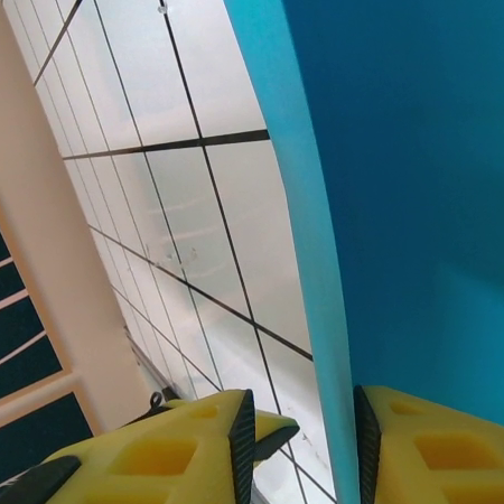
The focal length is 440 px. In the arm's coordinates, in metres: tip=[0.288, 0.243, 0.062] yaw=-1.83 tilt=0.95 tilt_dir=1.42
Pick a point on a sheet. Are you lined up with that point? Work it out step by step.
Sheet: at (440, 197)
Where the gripper would land, going straight down: (435, 328)
Offset right in the image ~ -0.005 m
Offset up in the image ~ 0.035 m
Image right, in the arm's axes = (cos(yaw), sin(yaw)) = (cos(-1.83), sin(-1.83)) = (-0.256, -0.967)
Image up, in the arm's axes = (-sin(yaw), cos(yaw)) = (0.967, -0.256)
Move = offset right * image right + offset up * image up = -0.005 * (-0.256, -0.967) + 0.035 * (0.967, -0.256) = (0.035, -0.004) m
New position = tip + move = (0.288, 0.243) + (0.035, -0.004) = (0.323, 0.239) m
Distance to move = sqrt(0.035**2 + (-0.004)**2) = 0.035 m
Lined up (within 0.02 m)? 0.035 >= 0.02, so no
